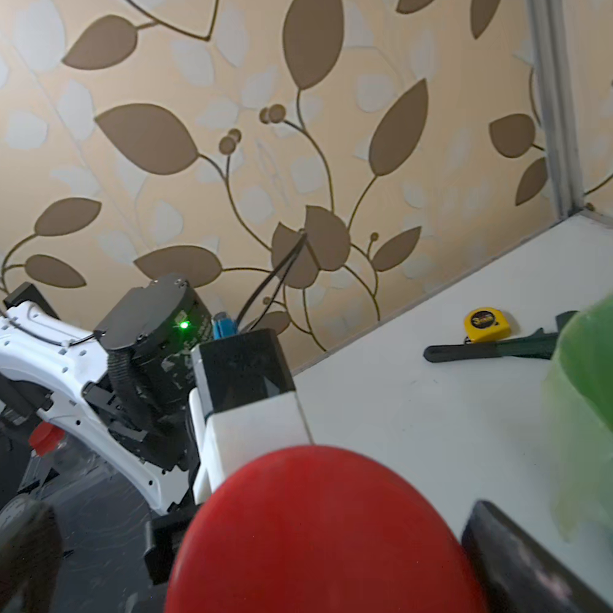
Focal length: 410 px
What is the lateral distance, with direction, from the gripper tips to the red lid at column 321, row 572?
Right: 1.2cm.
